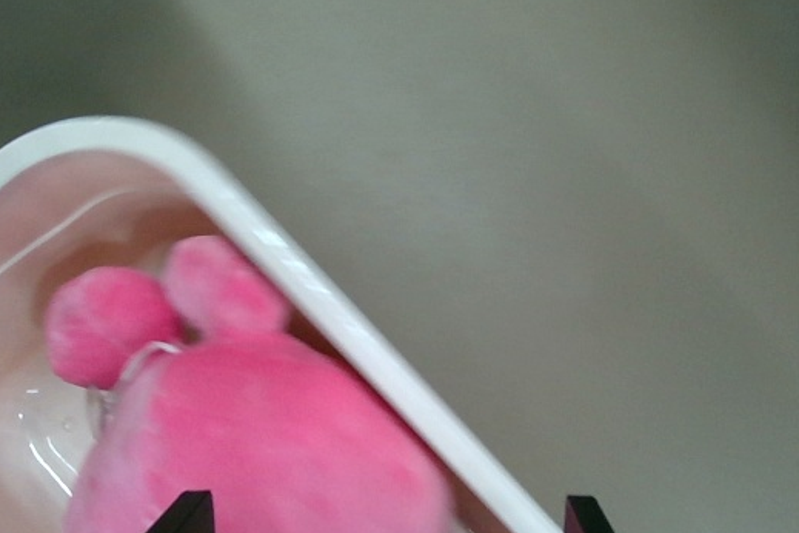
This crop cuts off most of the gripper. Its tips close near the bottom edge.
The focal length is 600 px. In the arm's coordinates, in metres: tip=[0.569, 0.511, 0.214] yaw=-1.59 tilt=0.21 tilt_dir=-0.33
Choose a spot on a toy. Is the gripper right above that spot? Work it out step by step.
Toy: at (333, 502)
Where the gripper would land: (394, 458)
Error right in the image ~ -0.024 m
Error up in the image ~ -0.015 m
Image right, in the arm's axes = (cos(yaw), sin(yaw)) = (cos(-1.59), sin(-1.59)) = (-0.019, -1.000)
Image up, in the arm's axes = (-sin(yaw), cos(yaw)) = (1.000, -0.019)
Move = error right * image right + error up * image up = -0.024 * (-0.019, -1.000) + (-0.015) * (1.000, -0.019) = (-0.015, 0.024) m
New position = tip + move = (0.569, 0.511) + (-0.015, 0.024) = (0.554, 0.535) m
Length of the move = sqrt((-0.015)**2 + 0.024**2) = 0.028 m
Lined up (within 0.02 m)? 0.028 >= 0.02, so no
